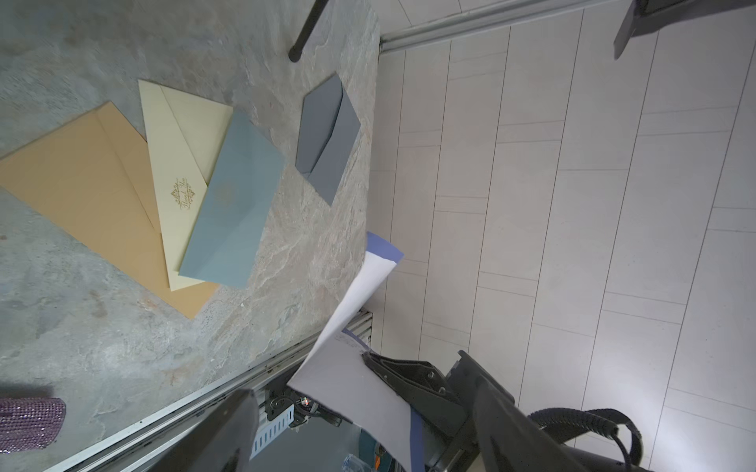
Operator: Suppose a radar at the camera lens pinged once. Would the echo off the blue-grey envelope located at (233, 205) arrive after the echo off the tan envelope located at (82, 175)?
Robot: yes
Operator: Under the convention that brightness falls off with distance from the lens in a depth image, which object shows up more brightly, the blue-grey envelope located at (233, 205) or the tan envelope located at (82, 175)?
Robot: the tan envelope
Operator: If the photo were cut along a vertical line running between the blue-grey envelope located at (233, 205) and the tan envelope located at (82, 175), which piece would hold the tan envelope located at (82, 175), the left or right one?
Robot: left
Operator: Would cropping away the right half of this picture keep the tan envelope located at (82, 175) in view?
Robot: yes
